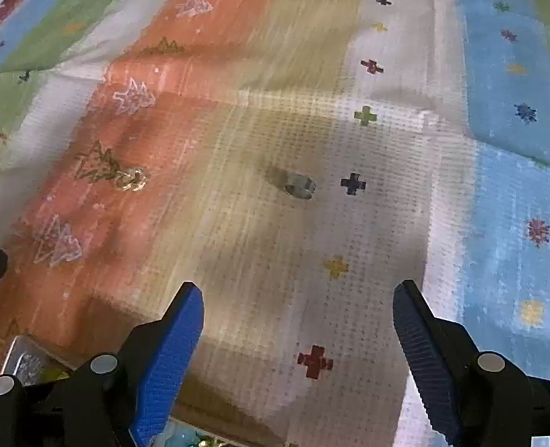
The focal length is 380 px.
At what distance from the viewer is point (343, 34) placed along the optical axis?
0.299 metres

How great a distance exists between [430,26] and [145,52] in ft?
0.893

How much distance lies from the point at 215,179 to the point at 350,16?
0.206 metres

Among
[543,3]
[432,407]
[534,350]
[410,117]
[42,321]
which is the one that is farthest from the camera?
[543,3]

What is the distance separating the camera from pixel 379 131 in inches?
9.99

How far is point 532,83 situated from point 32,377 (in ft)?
1.450

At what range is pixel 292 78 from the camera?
11.02 inches

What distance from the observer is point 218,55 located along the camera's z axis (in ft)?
0.977

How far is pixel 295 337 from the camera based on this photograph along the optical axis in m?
0.209

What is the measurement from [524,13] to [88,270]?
50.8cm

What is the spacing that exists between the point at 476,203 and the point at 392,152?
6.9cm

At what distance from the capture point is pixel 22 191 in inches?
9.90

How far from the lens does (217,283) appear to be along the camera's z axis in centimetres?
22.5

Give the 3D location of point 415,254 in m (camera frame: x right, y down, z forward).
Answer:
(0.085, 0.020, 0.219)

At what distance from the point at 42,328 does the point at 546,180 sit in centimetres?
37.5

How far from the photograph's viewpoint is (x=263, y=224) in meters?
0.237

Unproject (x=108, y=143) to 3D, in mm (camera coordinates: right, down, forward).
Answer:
(-131, -60, 269)

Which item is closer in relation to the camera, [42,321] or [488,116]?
[42,321]

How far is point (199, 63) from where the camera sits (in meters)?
0.293

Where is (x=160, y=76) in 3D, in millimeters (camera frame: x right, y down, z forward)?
(-99, -122, 292)

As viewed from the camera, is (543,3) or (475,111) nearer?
(475,111)

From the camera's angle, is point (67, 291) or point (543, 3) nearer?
point (67, 291)

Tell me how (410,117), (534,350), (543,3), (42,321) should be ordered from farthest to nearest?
(543,3) > (410,117) > (42,321) > (534,350)
